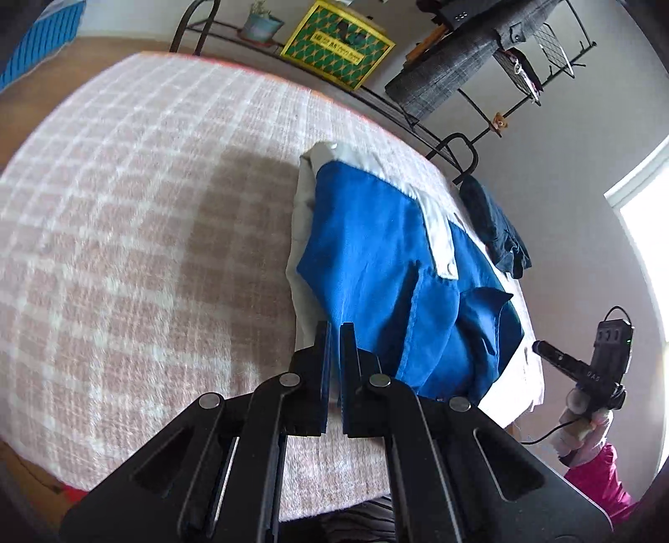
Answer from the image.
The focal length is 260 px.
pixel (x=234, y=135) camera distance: 29.9 cm
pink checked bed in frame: yes
